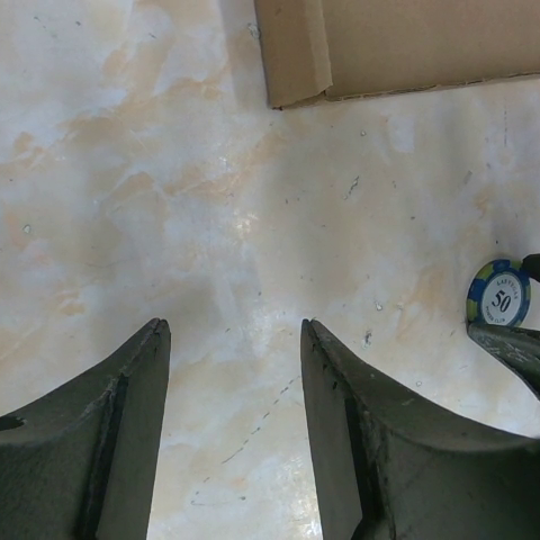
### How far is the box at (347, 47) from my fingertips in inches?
4.6 inches from the fingertips.

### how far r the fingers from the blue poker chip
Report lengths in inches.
About 5.9 inches straight-line.

